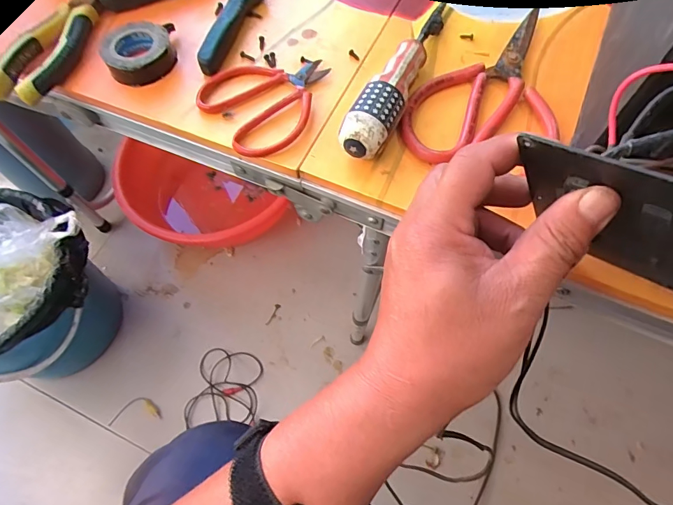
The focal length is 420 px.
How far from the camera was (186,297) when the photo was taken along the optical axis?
849 millimetres

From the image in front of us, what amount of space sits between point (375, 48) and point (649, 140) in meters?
0.230

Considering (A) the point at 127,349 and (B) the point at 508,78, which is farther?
(A) the point at 127,349

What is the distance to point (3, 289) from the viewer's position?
1.977ft

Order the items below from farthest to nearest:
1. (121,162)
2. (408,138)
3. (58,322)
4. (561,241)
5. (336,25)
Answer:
1. (121,162)
2. (58,322)
3. (336,25)
4. (408,138)
5. (561,241)

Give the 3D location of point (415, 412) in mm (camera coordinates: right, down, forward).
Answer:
(35, 71, 187)

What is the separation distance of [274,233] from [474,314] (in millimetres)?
730

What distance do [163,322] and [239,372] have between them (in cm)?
19.3

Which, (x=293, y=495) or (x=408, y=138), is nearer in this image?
(x=293, y=495)

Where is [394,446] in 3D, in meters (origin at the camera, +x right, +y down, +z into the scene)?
(0.026, 0.086, 0.189)

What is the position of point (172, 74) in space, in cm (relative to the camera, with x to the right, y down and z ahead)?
(-13.4, -14.5, 34.6)

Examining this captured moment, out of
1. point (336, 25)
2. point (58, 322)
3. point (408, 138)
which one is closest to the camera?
point (408, 138)

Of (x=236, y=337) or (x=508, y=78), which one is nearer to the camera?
(x=508, y=78)

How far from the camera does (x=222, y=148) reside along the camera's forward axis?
323 mm

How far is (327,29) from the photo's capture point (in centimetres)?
36.2

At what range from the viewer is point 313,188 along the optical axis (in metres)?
0.310

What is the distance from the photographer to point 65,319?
2.126ft

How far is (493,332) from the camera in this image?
0.581 ft

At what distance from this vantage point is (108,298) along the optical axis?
74.9 centimetres

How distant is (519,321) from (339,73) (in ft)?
0.809

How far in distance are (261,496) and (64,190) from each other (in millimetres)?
753

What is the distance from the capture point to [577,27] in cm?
36.1

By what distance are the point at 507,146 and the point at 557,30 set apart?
9.56 inches
